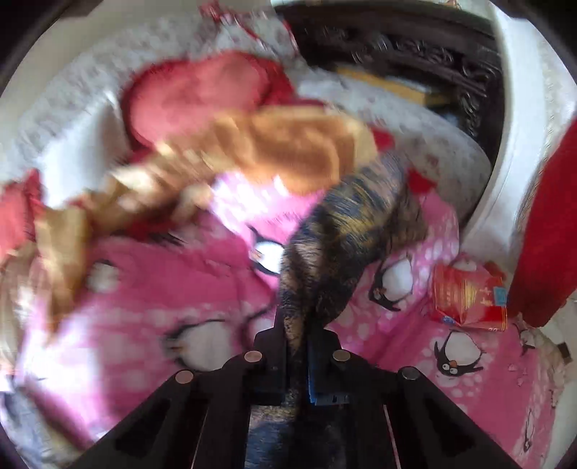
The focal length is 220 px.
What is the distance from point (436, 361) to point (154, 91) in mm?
698

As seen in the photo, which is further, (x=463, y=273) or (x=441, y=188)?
(x=441, y=188)

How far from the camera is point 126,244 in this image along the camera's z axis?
17.0cm

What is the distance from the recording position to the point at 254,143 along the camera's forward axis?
163 mm

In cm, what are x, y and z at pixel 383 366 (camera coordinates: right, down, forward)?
(7.5, 8.8, 15.3)

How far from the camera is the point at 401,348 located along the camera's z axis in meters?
0.16

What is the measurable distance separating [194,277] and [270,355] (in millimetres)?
122

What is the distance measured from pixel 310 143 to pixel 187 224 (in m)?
0.14

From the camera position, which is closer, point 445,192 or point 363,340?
point 363,340

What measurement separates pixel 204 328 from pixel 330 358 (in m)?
0.10

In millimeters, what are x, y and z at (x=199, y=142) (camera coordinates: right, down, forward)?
(-83, -104, 173)

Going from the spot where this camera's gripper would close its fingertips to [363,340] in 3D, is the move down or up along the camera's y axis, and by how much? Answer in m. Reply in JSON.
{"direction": "down", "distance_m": 0.031}

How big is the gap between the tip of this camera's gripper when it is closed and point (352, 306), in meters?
0.06

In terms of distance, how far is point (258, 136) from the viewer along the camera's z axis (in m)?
0.16

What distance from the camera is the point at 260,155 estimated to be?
16.2 centimetres

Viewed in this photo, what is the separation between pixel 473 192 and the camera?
232mm

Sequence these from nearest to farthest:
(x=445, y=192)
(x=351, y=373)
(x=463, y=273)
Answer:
(x=351, y=373)
(x=463, y=273)
(x=445, y=192)

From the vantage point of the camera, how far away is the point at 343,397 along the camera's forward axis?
0.204ft

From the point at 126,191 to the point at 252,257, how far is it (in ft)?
0.50

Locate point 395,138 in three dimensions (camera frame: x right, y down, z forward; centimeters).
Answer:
(16.9, -18.9, 29.4)

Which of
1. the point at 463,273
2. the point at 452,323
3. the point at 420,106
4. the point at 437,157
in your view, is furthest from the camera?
the point at 420,106

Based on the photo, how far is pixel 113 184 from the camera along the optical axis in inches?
6.78

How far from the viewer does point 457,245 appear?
0.644 ft

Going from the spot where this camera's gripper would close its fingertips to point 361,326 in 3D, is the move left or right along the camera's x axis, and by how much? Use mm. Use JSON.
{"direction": "right", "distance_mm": 56}

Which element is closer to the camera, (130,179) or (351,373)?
(351,373)

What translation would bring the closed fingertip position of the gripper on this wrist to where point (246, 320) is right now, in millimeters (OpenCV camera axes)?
(-34, 12, 30)

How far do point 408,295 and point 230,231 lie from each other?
17.6cm
